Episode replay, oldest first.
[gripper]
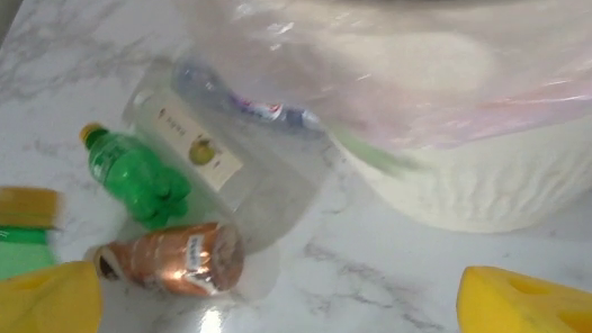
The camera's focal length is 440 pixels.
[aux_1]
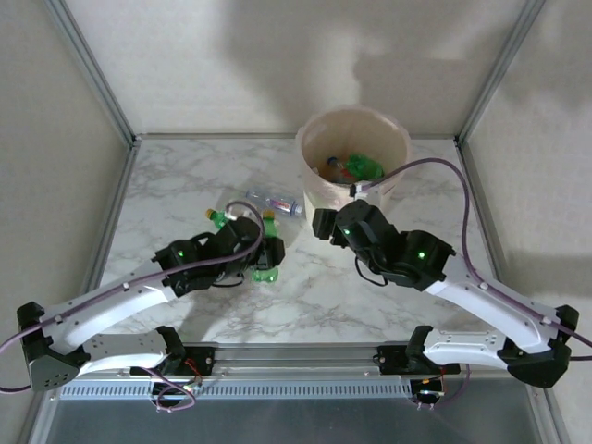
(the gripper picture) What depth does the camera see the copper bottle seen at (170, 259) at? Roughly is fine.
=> about 0.37 m
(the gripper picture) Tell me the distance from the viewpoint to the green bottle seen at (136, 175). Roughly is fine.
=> about 0.42 m
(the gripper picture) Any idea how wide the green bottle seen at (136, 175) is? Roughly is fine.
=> about 0.06 m
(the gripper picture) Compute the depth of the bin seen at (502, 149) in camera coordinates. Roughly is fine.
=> about 0.18 m
